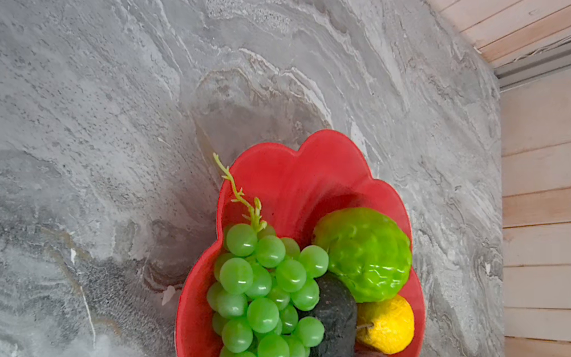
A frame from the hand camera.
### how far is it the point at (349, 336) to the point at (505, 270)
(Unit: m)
~0.587 meters

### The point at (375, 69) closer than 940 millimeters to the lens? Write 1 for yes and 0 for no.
1

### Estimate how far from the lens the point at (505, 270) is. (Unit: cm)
~73.0 centimeters

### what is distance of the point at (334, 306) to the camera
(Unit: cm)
~26.2 centimeters

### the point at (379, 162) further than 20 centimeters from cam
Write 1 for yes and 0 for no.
1

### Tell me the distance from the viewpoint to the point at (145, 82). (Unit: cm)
~25.0 centimeters

